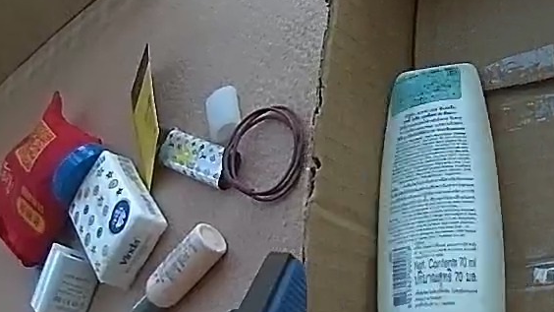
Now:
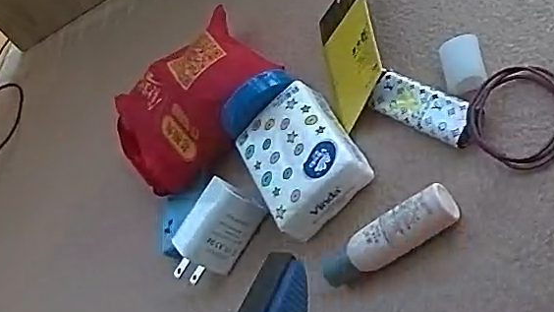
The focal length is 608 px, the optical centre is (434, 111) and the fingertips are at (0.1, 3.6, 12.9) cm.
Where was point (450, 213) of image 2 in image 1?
[214, 248]
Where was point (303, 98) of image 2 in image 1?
[108, 166]
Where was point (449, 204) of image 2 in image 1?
[214, 240]
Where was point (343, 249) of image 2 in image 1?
[145, 291]
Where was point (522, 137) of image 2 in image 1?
[268, 172]
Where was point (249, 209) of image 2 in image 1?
[84, 267]
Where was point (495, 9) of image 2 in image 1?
[251, 57]
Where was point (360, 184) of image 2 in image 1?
[156, 233]
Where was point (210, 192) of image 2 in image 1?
[51, 257]
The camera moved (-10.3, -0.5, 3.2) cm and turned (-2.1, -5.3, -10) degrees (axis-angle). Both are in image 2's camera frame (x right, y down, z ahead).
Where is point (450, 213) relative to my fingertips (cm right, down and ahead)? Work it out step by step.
Same point in image 1: (214, 248)
Lens distortion: too large to triangulate
Depth by eye ≈ 27.2 cm
Right of the camera = (x - centre x) × depth / focal length = (450 - 434) × 27.2 / 608 = 0.7 cm
Down from the camera = (y - centre y) × depth / focal length = (213 - 111) × 27.2 / 608 = 4.6 cm
Offset = (right, down, depth) - fingertips = (0.7, 4.6, 27.2) - (0.1, 3.6, 12.9) = (0.6, 1.0, 14.3) cm
Between the fingers? no
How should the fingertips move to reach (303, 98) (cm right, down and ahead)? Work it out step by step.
Same point in image 1: (108, 166)
Lens distortion: too large to triangulate
Depth by eye ≈ 33.0 cm
Right of the camera ≈ -7.3 cm
Down from the camera ≈ -0.7 cm
Offset = (right, down, depth) - fingertips = (-7.3, -0.7, 33.0) - (0.1, 3.6, 12.9) = (-7.4, -4.3, 20.1) cm
Between the fingers? no
